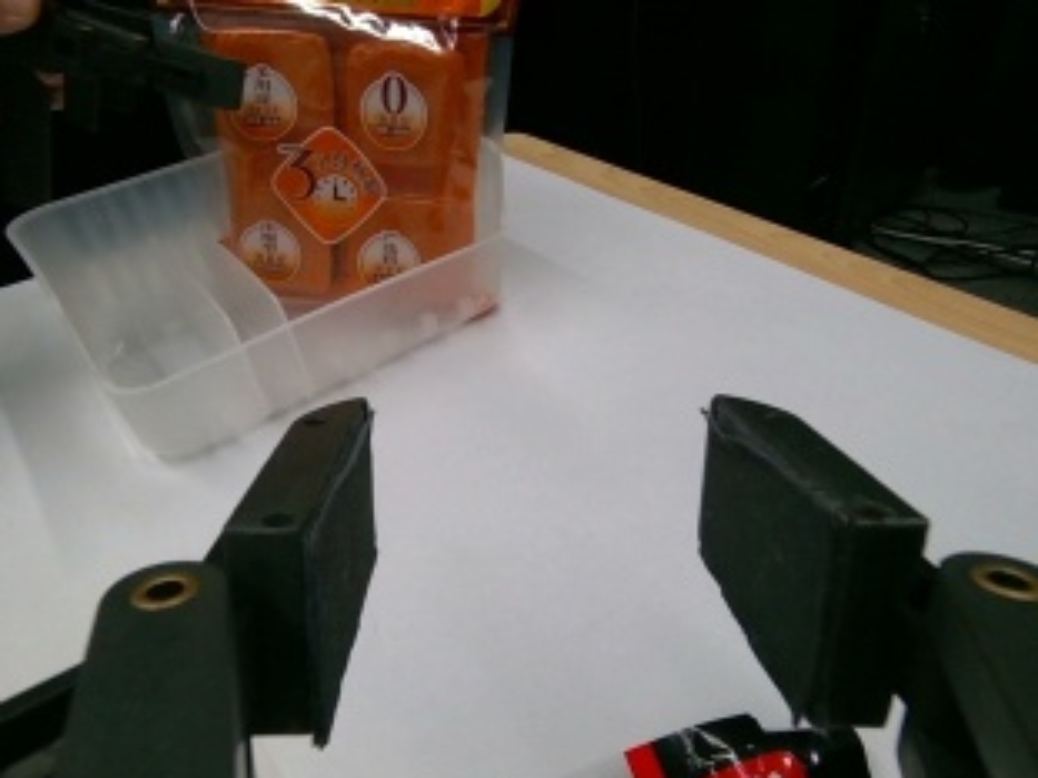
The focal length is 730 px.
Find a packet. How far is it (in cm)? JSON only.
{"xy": [358, 135], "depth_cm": 38.2}
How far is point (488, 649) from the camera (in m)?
0.258
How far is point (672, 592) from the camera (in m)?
0.270
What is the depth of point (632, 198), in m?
0.562
